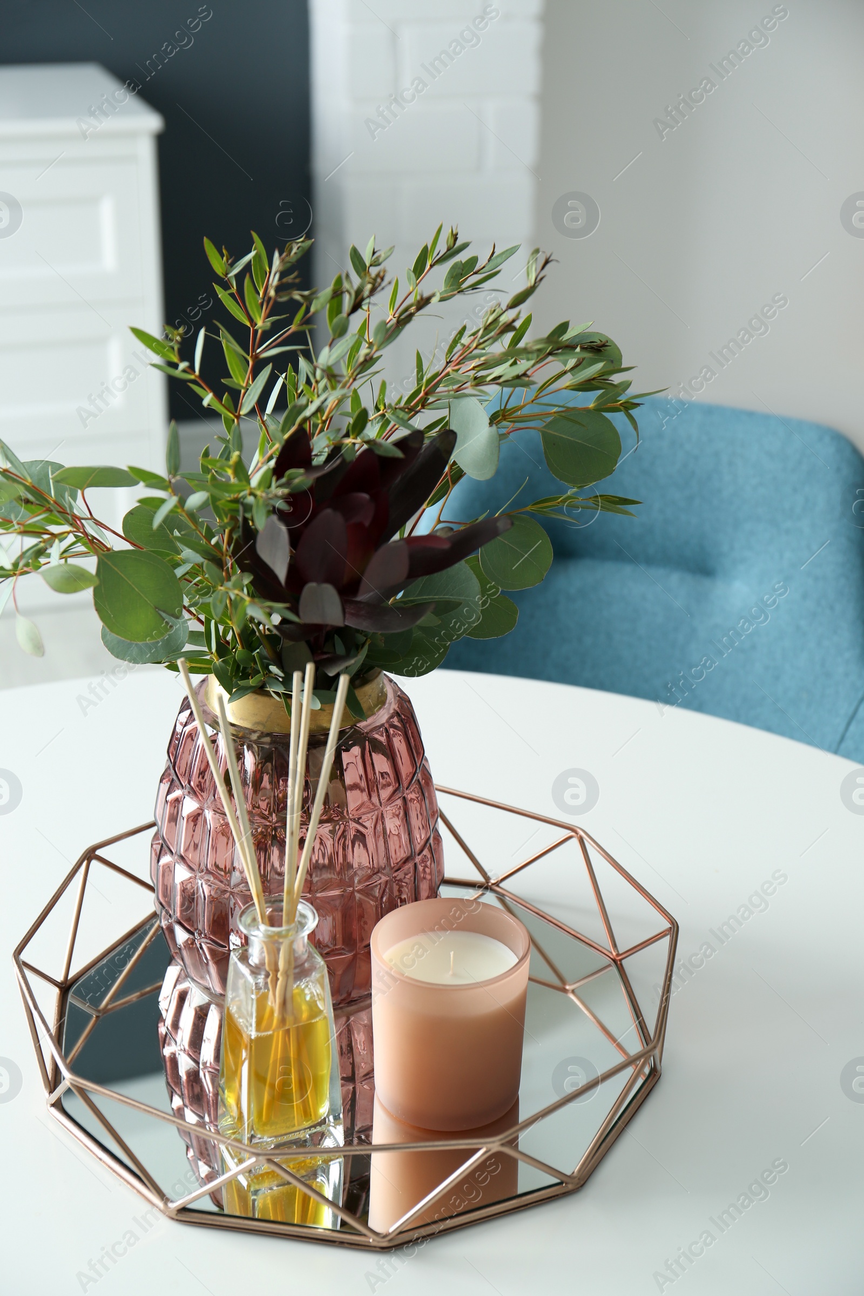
**How long do you think the pink candle jar is in meters?**
0.106 m

**From this photo, how wide is the pink candle jar in meters?**
0.070 m

**Now find how far the pink candle jar @ x=449, y=1011 is from the rattan reed stick @ x=219, y=782. Measure in meters.**
0.151 m

**The textured glass vase @ x=343, y=853: how wide in meters?**
0.144 m

